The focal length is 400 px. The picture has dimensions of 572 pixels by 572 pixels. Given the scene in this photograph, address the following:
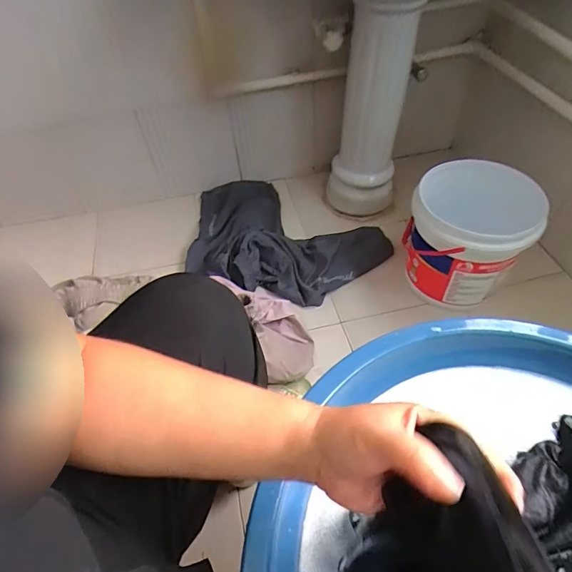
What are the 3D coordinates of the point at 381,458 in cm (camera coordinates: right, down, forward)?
(5.6, 10.1, 23.7)

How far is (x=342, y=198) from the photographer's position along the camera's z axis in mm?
1228

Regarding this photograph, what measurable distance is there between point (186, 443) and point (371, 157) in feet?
3.361

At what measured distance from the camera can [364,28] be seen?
824 millimetres

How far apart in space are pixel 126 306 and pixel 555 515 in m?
0.459

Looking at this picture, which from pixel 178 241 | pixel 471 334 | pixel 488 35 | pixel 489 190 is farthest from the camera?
pixel 178 241

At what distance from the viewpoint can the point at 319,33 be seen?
3.179 ft

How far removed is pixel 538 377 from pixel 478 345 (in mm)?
81

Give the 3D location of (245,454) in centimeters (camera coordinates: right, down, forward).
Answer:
(-2.8, 11.7, 27.9)

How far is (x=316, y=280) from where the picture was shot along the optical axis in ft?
3.288

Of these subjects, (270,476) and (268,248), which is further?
(268,248)

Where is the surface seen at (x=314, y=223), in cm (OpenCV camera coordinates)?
(9.5, -20.5, 132.5)

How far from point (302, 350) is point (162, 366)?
60.3 centimetres

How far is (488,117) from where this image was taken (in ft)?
4.640

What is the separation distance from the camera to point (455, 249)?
0.806 m

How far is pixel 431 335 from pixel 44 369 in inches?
15.09

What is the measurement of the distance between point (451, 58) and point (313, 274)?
747 millimetres

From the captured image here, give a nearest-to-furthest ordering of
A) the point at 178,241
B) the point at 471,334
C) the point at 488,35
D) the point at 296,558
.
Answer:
the point at 296,558, the point at 471,334, the point at 488,35, the point at 178,241

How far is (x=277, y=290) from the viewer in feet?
3.327

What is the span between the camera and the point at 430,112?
136.4cm

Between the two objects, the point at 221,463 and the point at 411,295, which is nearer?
the point at 221,463

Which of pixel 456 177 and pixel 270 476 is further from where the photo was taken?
pixel 456 177

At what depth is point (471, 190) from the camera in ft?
2.887
